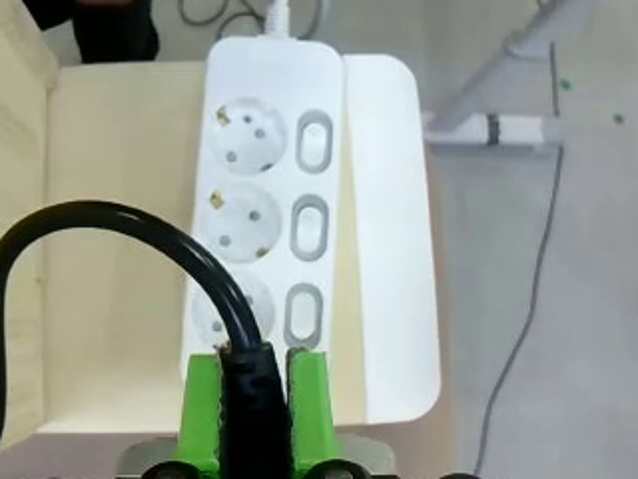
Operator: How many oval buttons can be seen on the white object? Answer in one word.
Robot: Three
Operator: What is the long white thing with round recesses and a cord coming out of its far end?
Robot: It is a power strip.
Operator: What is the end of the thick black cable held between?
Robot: It is held between the green jaws of the gripper.
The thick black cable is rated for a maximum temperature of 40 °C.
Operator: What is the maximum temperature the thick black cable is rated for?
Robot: The thick black cable is rated for a maximum of 40 °C.
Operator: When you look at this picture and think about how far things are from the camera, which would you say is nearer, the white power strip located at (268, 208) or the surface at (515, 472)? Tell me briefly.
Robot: Should be the white power strip located at (268, 208).
